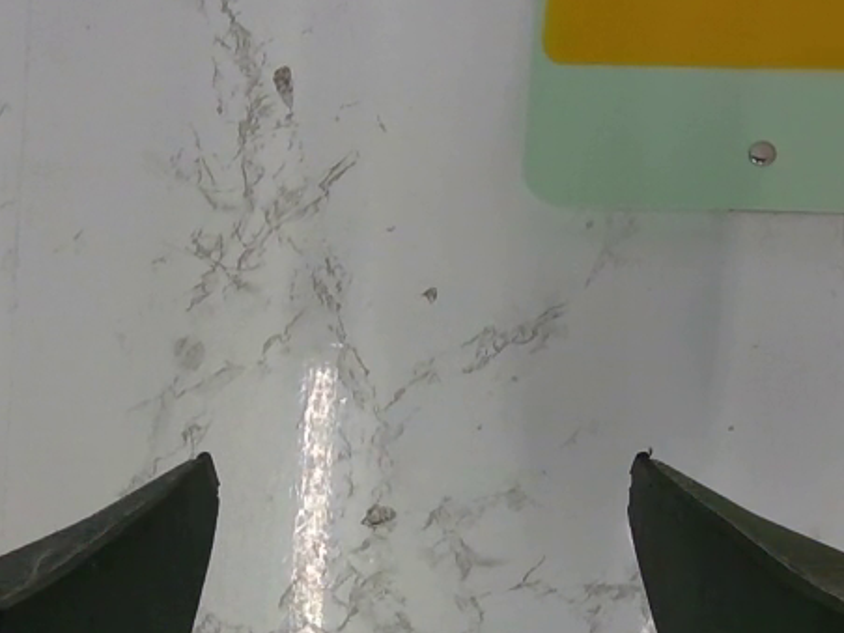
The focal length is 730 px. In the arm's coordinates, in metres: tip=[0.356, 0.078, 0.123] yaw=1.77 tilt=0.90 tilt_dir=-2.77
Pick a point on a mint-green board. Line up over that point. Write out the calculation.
Mint-green board: at (622, 137)
Going straight down, the gripper lands at: (490, 441)
Offset right in the picture ~ 0.045 m
Offset up in the picture ~ 0.099 m
Picture right, in the arm's axes = (cos(yaw), sin(yaw)) = (cos(1.77), sin(1.77)) = (-0.198, 0.980)
Picture up, in the arm's axes = (-sin(yaw), cos(yaw)) = (-0.980, -0.198)
Move = offset right * picture right + offset up * picture up = 0.045 * (-0.198, 0.980) + 0.099 * (-0.980, -0.198) = (-0.106, 0.024) m
New position = tip + move = (0.356, 0.078) + (-0.106, 0.024) = (0.250, 0.102) m
Distance to move = sqrt((-0.106)**2 + 0.024**2) = 0.109 m
Already lined up (within 0.02 m)? 0.109 >= 0.02, so no
